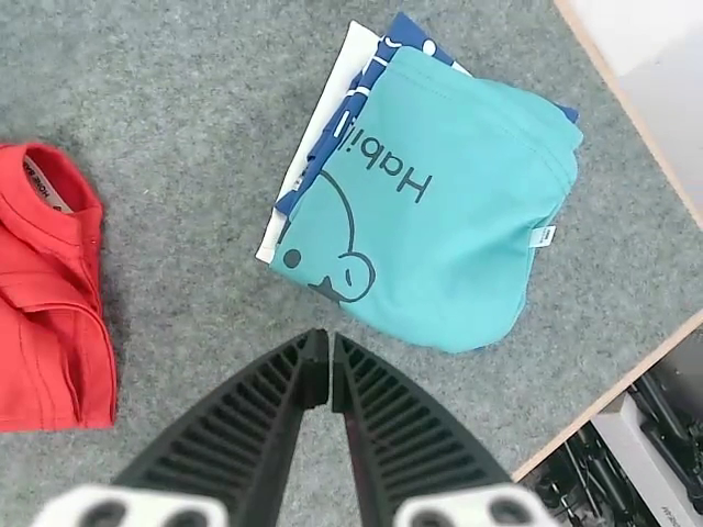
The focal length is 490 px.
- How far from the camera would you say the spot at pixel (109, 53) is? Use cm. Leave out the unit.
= 31.0
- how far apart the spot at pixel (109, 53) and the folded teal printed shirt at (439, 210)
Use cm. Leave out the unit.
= 22.7
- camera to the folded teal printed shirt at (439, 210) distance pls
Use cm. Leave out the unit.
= 29.1
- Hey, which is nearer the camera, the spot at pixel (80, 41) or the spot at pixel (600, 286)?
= spot at pixel (80, 41)
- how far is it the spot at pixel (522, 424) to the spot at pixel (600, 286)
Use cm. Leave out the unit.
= 11.9
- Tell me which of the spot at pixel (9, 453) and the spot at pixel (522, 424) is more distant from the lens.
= spot at pixel (522, 424)
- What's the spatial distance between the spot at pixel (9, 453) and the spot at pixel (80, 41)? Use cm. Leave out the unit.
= 24.7
